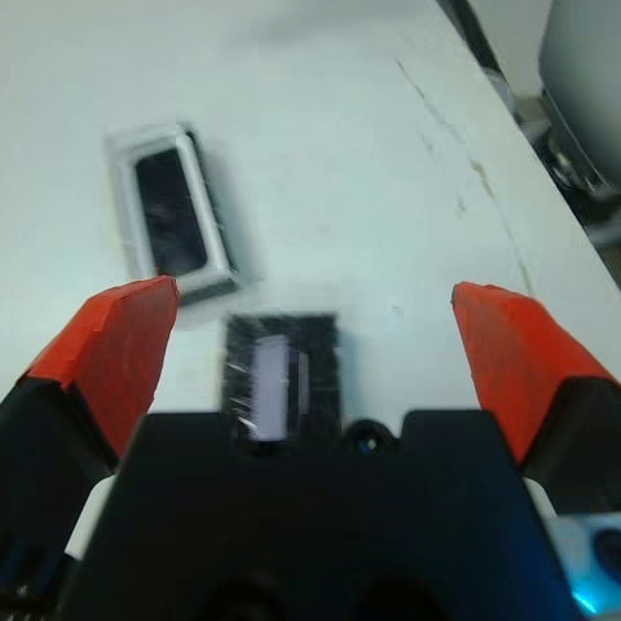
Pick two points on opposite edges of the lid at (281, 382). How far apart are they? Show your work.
True span ≈ 5.1 cm
Edge pixels: (221, 382), (339, 382)
Span in pixels = 339 - 221 = 118 px
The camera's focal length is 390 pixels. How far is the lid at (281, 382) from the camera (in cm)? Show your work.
Depth = focal length * true span / span in pixels = 390 * 5.1 / 118 = 16.9 cm
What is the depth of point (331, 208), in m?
0.23
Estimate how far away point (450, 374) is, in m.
0.20
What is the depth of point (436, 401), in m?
0.19
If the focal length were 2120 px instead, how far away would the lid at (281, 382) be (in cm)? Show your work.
Depth = focal length * true span / span in pixels = 2120 * 5.1 / 118 = 91.6 cm
